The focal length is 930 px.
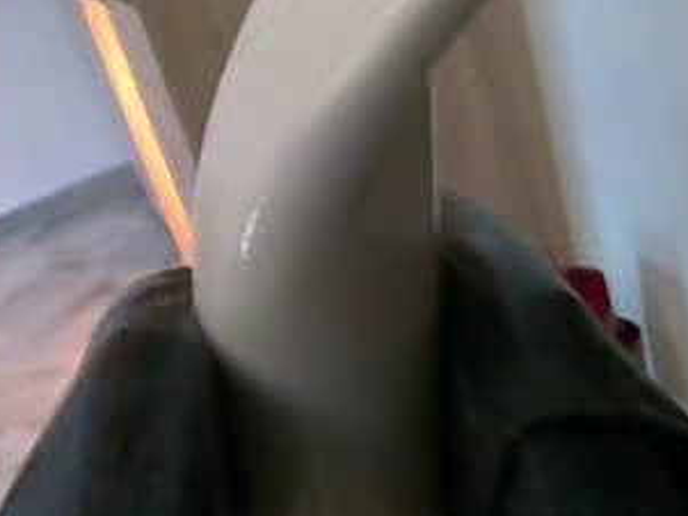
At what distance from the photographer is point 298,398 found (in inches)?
2.93

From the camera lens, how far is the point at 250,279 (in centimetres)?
7.0

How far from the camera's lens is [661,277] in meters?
1.10

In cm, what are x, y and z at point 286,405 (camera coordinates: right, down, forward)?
(-0.5, 1.2, 7.5)

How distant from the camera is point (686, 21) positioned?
902 mm

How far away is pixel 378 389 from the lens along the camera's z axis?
7.4 centimetres

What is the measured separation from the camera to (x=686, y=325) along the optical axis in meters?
1.09

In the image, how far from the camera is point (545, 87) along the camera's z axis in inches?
45.75

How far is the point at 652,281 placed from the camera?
1.12 metres

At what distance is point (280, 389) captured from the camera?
7.4cm
